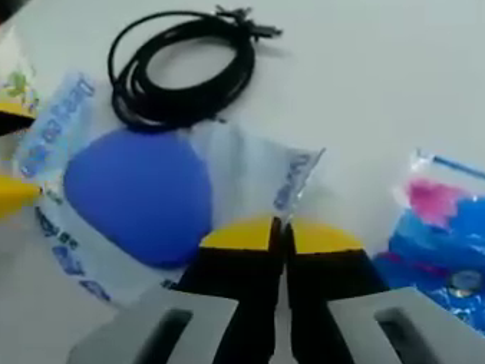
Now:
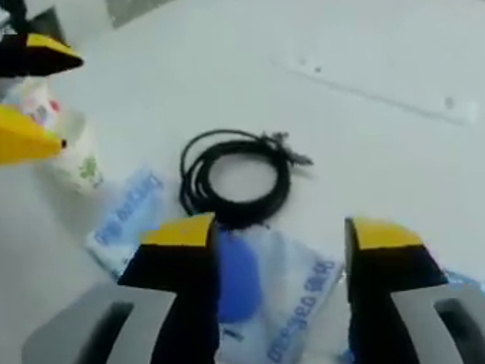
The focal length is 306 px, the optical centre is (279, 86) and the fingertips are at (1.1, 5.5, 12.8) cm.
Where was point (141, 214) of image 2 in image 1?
[71, 131]
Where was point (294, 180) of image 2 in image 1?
[260, 59]
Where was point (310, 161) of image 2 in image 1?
[279, 31]
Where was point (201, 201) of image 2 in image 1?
[138, 99]
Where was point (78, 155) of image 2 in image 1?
[1, 69]
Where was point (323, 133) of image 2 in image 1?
[297, 9]
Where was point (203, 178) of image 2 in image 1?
[139, 74]
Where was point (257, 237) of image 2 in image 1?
[208, 136]
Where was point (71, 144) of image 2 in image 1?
out of view
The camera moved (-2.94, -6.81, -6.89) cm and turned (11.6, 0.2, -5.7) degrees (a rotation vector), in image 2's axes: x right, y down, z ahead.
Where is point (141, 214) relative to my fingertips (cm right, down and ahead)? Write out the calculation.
Match in image 1: (71, 131)
Lens distortion: too large to triangulate
Estimated depth ≈ 24.5 cm
Right of the camera ≈ -12.9 cm
Down from the camera ≈ 11.9 cm
From the fingertips = (right, down, depth) - fingertips = (-12.9, 11.9, 24.5) - (1.1, 5.5, 12.8) = (-14.0, 6.4, 11.7) cm
Is that point where the fingertips would close? no
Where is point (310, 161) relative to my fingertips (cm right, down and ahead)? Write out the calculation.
Match in image 1: (279, 31)
Lens distortion: small
Without the rotation = (279, 31) rotated by (-11.6, -0.2, 5.7) degrees = (280, 94)
Shift in y = 94 - 161 = -67 px
Pixels from centre = 94 - 86 = 8 px
Depth = (focal length * move down - pixels from centre * move ahead) / shift = (306 * (-6.81) - 8 * (-6.89)) / (-67) = (-2083.86 - (-55.12)) / (-67) = -2028.74 / (-67) = 30.3 cm
Right of the camera ≈ 3.1 cm
Down from the camera ≈ 7.7 cm
From the fingertips = (right, down, depth) - fingertips = (3.1, 7.7, 30.3) - (1.1, 5.5, 12.8) = (2.0, 2.2, 17.5) cm
Is that point where the fingertips would close? no
